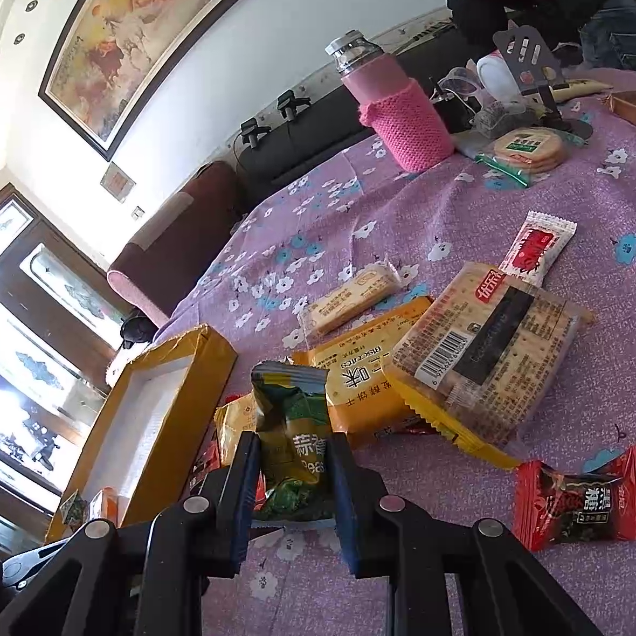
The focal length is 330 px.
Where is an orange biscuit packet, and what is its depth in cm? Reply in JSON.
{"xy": [364, 407], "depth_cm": 15.7}
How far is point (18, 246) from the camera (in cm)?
238.0
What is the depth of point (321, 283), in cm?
31.2
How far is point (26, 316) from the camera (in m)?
2.414
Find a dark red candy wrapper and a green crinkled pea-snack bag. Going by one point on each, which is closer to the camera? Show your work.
Dark red candy wrapper: pixel (555, 511), depth: about 8.0 cm
Green crinkled pea-snack bag: pixel (292, 423), depth: about 11.8 cm
Depths: 8.0 < 11.8
Closer to the camera: dark red candy wrapper
